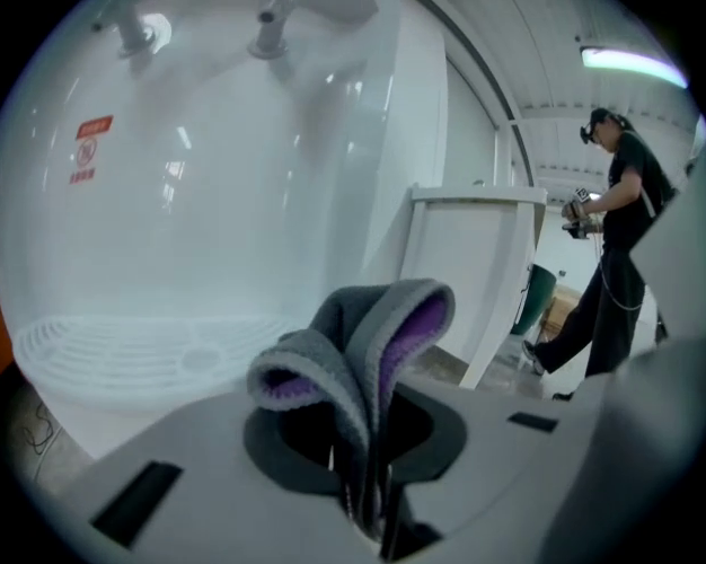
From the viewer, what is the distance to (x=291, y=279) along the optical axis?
1.650 ft

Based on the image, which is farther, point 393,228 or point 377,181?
point 393,228

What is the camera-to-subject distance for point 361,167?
1.727ft

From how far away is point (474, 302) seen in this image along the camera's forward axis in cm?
51.1

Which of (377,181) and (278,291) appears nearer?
(278,291)

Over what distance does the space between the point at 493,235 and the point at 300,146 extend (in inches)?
25.75

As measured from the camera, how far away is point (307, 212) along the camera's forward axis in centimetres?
47.7

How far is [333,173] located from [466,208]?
1.552ft

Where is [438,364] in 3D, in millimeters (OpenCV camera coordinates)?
(438, 426, 768)

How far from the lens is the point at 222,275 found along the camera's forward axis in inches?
15.35

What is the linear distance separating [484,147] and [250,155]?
213.1cm

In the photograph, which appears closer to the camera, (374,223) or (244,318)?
(244,318)

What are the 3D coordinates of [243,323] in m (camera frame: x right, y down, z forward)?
(-0.318, 0.119, 0.435)

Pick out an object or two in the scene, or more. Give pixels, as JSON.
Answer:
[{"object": "folded cloth", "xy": [361, 335]}]

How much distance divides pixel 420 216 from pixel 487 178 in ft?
4.854

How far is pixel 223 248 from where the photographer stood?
377 mm

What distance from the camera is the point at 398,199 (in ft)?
2.134

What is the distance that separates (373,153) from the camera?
0.536 m
